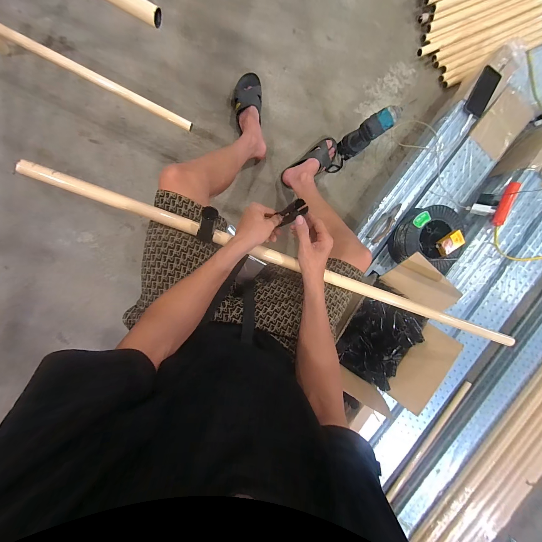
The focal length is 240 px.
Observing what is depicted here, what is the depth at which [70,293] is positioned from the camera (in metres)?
0.843

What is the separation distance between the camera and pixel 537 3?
917 mm

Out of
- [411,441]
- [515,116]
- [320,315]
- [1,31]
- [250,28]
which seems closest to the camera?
[320,315]

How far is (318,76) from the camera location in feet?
2.911

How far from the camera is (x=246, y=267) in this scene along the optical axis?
1.953 ft

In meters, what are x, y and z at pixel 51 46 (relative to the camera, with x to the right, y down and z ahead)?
(-0.693, -0.709, 0.744)

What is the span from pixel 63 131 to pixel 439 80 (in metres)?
1.419

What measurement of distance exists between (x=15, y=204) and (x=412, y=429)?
1.795m

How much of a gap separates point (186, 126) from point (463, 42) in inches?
43.68

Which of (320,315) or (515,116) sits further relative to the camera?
(515,116)

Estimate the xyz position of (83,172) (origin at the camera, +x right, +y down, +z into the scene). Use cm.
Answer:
(-65.5, -34.4, 82.5)

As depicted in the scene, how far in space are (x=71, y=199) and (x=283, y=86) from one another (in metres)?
0.854

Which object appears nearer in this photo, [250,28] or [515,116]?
[250,28]

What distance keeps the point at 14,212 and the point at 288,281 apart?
0.963m

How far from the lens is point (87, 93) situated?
767 millimetres

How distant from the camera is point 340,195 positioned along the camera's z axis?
0.970m

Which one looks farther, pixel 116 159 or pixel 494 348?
pixel 494 348

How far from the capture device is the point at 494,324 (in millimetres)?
1061

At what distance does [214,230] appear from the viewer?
1.582 ft

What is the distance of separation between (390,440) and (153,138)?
158.0 cm

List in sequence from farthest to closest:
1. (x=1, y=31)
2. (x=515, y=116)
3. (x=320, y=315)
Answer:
(x=515, y=116)
(x=1, y=31)
(x=320, y=315)

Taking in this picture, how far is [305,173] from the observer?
819 mm

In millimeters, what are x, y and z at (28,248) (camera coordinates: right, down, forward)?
(-821, -75, 798)
